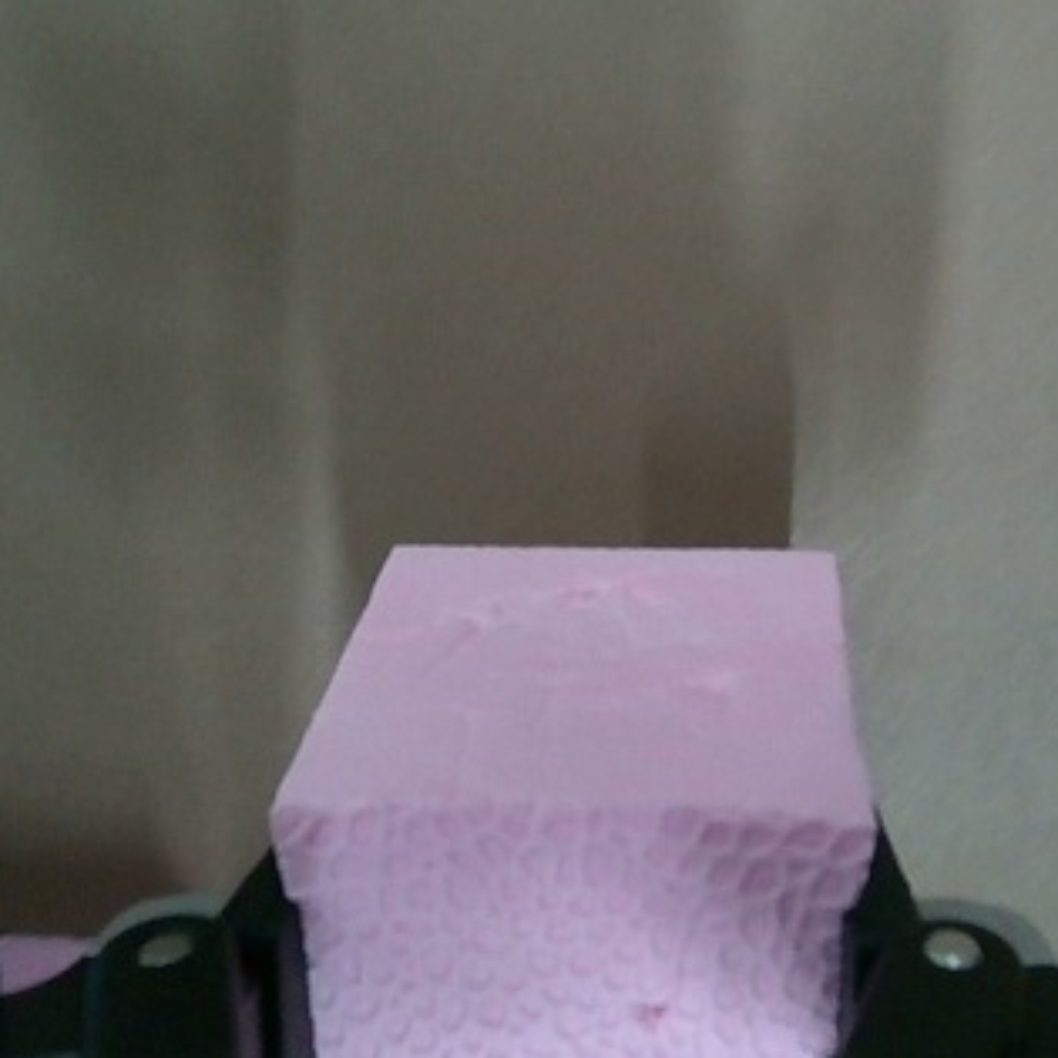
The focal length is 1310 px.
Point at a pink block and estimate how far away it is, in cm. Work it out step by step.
Location: (572, 827)
Opposite edges: (283, 863), (864, 863)
Apparent span = 864 - 283 = 581 px
Actual span: about 5.5 cm
Distance from the camera = focal length * actual span / apparent span = 1310 * 5.5 / 581 = 12.4 cm
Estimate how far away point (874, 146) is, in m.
0.189
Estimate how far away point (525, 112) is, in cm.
18.9
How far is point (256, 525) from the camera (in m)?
0.203
